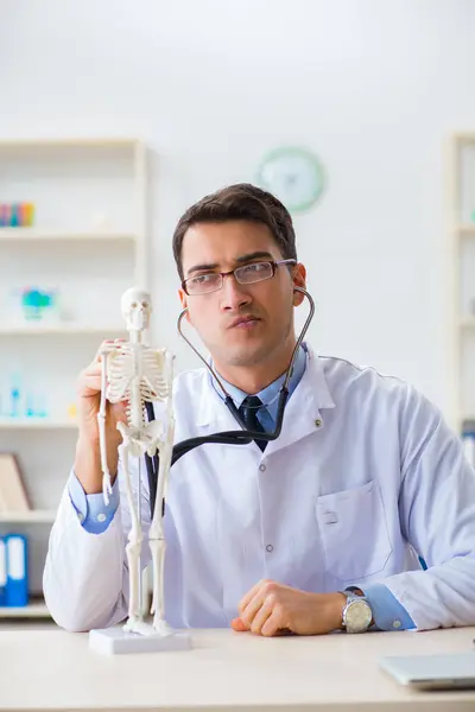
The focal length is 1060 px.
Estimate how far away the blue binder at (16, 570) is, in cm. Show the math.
Edges: (16, 533), (17, 606)
Real size ≈ 28.5 cm
Apparent size = √((17 − 16)² + (606 − 533)²) = 73 px
Distance = focal length × real size / apparent size = 1060 × 28.5 / 73 = 413.8 cm
